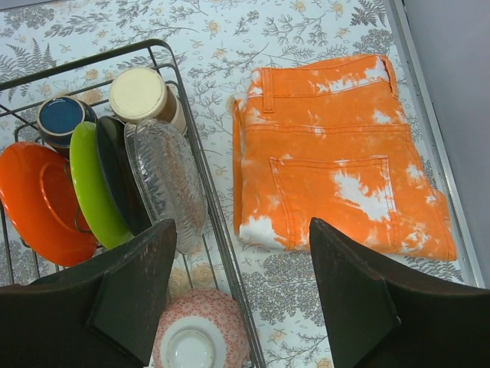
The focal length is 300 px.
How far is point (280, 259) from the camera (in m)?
0.394
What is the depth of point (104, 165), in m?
0.272
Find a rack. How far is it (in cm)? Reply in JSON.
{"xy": [169, 64], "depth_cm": 41.3}
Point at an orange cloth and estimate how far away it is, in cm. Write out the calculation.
Pixel: (324, 149)
Edge pixels: (234, 159), (419, 157)
Size in the image = √((419 - 234)² + (159 - 157)²) = 185 px
Physical size ≈ 23.6 cm
Depth = focal length × physical size / size in the image = 300 × 23.6 / 185 = 38.3 cm
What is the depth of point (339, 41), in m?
0.449
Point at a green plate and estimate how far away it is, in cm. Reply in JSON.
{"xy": [108, 226], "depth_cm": 28.7}
